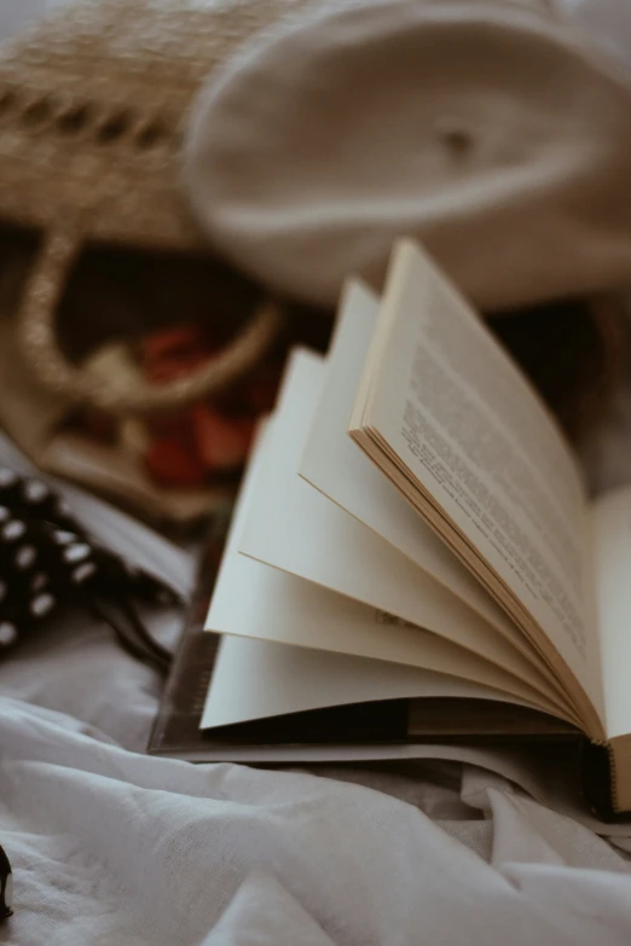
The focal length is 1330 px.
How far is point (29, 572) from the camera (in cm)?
54.3
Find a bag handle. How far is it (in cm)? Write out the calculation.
Pixel: (119, 388)
Edges: (22, 306), (232, 381)
Span in the image = √((232 − 22)² + (381 − 306)²) = 223 px
Physical span ≈ 10.6 cm
Distance = focal length × physical span ÷ span in the image = 1330 × 10.6 ÷ 223 = 63.2 cm
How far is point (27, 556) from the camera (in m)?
0.543
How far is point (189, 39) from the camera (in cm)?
66.3
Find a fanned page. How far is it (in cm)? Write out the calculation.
Pixel: (484, 466)
Edges: (393, 260), (600, 735)
Span in the image = √((600 − 393)² + (735 − 260)²) = 518 px
Physical span ≈ 19.0 cm
Distance = focal length × physical span ÷ span in the image = 1330 × 19.0 ÷ 518 = 48.8 cm
